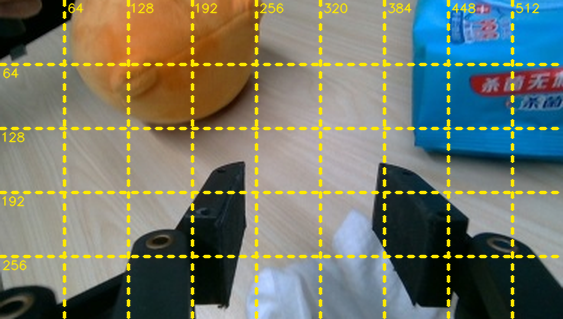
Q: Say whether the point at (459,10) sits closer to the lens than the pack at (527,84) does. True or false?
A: False
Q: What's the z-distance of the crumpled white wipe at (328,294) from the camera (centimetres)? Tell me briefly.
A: 14.3 cm or so.
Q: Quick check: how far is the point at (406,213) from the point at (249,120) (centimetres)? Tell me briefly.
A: roughly 17.2 cm
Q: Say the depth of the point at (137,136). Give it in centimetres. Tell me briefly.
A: 26.2 cm from the camera.
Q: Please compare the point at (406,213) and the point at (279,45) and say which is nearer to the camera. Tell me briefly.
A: The point at (406,213) is in front.
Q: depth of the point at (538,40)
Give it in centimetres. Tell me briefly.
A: 13.0 cm.
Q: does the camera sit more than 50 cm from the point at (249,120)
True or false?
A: False
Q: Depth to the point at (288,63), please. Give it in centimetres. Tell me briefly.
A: The depth is 27.3 cm.
